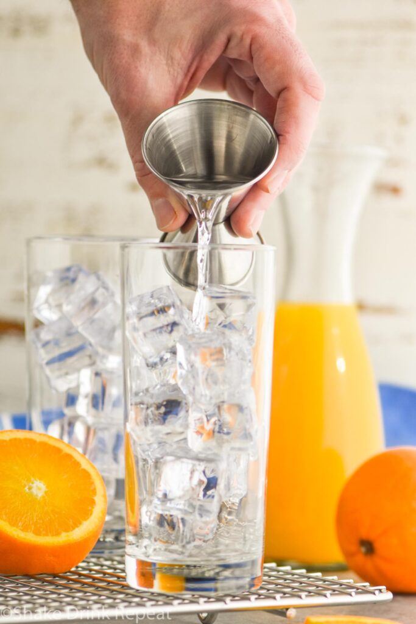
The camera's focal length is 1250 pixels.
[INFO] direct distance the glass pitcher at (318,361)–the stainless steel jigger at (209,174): 14.0 centimetres
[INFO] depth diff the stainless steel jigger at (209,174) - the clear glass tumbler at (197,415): 9.1 centimetres
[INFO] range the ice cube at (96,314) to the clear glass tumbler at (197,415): 12.5 centimetres
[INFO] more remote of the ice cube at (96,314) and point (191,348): The ice cube at (96,314)
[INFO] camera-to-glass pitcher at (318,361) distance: 67.2 centimetres
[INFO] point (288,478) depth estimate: 65.2 centimetres
